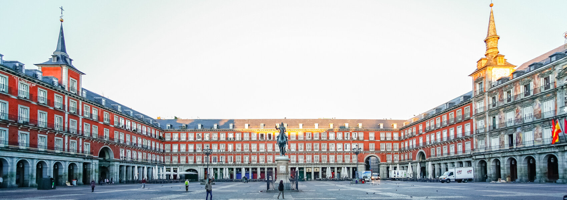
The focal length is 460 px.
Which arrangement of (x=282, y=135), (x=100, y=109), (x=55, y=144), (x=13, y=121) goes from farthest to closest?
(x=100, y=109), (x=55, y=144), (x=13, y=121), (x=282, y=135)

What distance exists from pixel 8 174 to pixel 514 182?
53.9m

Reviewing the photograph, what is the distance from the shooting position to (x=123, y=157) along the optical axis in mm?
73875

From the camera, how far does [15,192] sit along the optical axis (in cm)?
3544

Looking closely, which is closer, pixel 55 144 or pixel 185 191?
pixel 185 191

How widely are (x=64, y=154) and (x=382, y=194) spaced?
4018 centimetres

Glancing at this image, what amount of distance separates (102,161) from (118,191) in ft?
109

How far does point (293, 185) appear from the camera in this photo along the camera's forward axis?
37.7 m

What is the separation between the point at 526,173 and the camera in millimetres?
51406

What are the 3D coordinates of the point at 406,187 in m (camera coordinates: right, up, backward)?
(11.45, -8.18, -42.78)

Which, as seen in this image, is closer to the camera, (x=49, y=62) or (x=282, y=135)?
(x=282, y=135)

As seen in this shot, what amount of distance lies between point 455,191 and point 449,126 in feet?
138

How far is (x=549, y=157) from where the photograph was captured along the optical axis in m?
49.0

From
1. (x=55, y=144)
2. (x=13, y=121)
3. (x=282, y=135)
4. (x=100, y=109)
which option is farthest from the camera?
(x=100, y=109)

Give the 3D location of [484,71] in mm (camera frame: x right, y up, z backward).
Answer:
(26535, 3772, -60562)

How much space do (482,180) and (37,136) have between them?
55.1 m

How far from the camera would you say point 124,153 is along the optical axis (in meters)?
74.2

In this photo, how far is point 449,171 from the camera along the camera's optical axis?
197 feet

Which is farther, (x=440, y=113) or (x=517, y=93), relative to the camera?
(x=440, y=113)

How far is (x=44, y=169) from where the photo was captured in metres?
50.7

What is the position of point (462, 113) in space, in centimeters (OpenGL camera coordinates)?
(2631, -194, -6731)

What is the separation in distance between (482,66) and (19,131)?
183ft

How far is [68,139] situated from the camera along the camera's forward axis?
56.4 m
